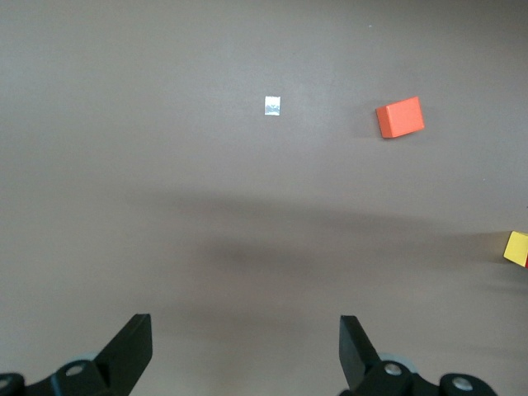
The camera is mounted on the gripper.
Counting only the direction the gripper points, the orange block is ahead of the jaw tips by 12.6 in.
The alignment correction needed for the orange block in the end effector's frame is 8.2 in to the right and 6.2 in up.
